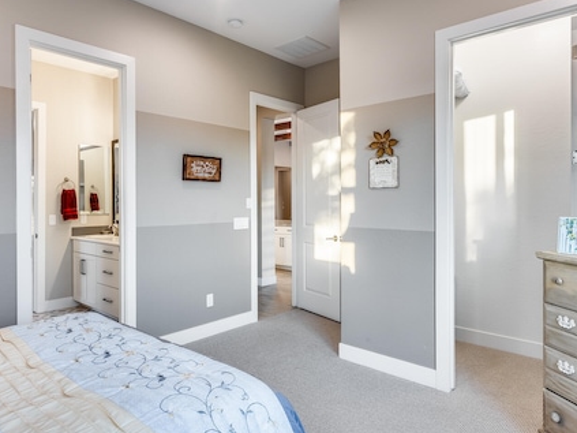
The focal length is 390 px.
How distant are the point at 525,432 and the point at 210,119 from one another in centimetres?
326

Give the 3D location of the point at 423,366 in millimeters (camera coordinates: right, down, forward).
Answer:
(944, 1057, 2891)

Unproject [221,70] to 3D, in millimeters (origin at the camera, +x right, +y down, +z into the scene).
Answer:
(-671, -1448, 3761)

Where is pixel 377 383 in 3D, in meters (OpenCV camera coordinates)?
(0.62, 1.19, 2.90)

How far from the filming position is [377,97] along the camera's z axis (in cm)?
304

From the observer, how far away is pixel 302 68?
477cm

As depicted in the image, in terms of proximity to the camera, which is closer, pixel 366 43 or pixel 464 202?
pixel 366 43

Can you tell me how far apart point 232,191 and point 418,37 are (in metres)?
2.11

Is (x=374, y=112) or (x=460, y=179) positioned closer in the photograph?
(x=374, y=112)

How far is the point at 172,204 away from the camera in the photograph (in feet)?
11.0

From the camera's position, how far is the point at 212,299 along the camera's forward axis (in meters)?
3.72

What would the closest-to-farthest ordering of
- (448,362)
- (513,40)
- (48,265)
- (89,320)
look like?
(89,320) < (448,362) < (513,40) < (48,265)

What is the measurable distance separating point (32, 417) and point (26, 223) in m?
1.70

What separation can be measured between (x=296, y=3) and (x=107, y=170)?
3.16 meters

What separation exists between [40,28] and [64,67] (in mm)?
2157

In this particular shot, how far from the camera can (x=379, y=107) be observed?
303 cm

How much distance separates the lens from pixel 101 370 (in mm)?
1413

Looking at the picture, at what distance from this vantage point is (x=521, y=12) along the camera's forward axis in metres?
2.40

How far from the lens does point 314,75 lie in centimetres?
472

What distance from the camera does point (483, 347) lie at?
11.9ft

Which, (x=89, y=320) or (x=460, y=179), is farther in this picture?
(x=460, y=179)

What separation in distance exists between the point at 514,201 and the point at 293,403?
8.13 ft

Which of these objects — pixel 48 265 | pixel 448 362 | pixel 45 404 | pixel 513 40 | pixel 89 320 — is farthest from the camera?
pixel 48 265
